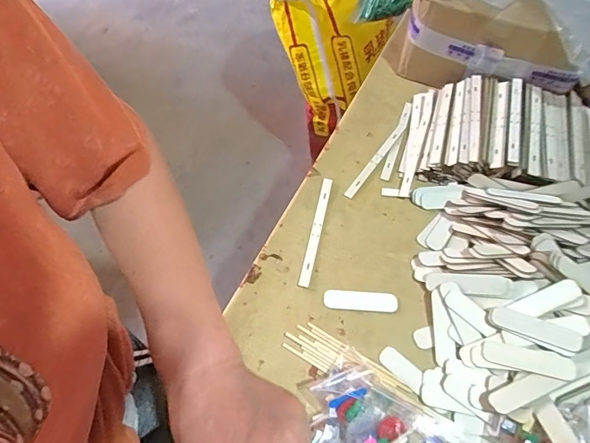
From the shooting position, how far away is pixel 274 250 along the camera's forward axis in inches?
24.67

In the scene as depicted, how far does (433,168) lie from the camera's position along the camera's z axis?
66.7 cm

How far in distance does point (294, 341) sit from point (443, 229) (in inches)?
11.41

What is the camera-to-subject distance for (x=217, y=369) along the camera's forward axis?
0.910ft

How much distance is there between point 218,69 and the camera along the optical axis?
1.951 m

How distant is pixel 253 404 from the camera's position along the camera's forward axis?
266 mm

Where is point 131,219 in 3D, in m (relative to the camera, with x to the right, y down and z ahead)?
(-0.136, -0.002, 0.340)

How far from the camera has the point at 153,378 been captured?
0.417 metres

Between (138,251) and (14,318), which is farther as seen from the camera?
(138,251)

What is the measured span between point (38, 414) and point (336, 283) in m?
0.440

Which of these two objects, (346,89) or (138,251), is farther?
(346,89)

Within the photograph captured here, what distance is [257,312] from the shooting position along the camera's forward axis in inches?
22.70

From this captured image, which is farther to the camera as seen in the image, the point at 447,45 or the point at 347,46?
the point at 347,46

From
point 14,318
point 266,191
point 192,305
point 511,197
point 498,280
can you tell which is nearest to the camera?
point 14,318

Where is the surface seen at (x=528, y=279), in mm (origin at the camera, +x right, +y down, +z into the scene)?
(313, 78, 550)

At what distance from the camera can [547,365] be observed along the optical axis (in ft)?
1.645

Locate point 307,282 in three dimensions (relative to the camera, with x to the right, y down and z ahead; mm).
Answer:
(19, 90, 599)

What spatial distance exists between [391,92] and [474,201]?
28.9 cm

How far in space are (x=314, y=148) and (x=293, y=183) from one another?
192 millimetres

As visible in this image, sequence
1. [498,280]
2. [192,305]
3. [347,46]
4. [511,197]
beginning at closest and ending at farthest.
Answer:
1. [192,305]
2. [498,280]
3. [511,197]
4. [347,46]

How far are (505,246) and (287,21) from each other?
806 mm

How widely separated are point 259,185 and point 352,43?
0.647m

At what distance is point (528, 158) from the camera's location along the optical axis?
2.037 ft
